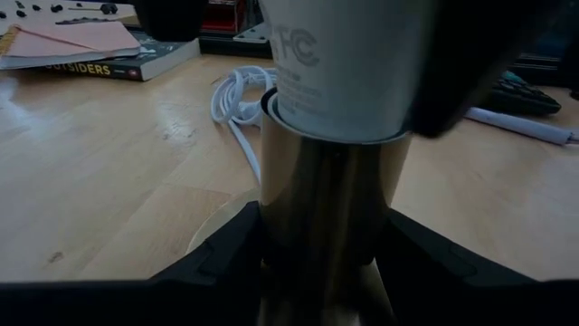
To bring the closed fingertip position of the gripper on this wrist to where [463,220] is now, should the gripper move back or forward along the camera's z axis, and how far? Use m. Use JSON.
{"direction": "forward", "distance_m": 0.041}

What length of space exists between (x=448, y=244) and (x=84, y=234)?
0.147 m

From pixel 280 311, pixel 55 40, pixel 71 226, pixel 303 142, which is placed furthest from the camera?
pixel 55 40

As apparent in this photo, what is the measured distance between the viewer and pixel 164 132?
0.216 meters

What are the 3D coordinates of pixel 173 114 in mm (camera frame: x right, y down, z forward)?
(-98, -42, 242)

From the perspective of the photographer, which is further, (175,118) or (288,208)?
(175,118)

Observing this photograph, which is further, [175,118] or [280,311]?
[175,118]

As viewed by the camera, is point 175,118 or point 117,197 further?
point 175,118

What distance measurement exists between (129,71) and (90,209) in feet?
0.672

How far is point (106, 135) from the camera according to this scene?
0.209 metres

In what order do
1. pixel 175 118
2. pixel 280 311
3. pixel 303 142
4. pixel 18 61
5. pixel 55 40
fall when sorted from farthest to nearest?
pixel 55 40 → pixel 18 61 → pixel 175 118 → pixel 280 311 → pixel 303 142

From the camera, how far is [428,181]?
178 mm

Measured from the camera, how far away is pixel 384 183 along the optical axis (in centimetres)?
7.2

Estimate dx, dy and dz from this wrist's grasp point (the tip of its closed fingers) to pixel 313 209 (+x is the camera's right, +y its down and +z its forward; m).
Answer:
(-0.005, -0.008, -0.036)

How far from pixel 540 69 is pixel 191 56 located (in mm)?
427

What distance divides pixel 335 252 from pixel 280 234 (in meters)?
0.016

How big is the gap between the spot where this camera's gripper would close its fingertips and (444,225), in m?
0.077

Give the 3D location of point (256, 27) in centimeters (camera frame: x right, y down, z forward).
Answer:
(-5.4, -21.2, 45.0)

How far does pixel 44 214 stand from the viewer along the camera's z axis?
141 mm

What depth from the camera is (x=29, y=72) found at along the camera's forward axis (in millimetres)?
311

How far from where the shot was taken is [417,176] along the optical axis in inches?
7.18

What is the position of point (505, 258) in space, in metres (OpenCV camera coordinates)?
(0.097, 0.042, 0.131)

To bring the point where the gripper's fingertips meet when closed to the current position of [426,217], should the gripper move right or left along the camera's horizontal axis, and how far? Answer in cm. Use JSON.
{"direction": "right", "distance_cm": 6.0}

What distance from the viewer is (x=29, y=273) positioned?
114 mm

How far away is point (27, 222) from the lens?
0.137m

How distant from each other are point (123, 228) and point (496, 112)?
299 millimetres

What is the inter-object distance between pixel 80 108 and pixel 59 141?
0.059 meters
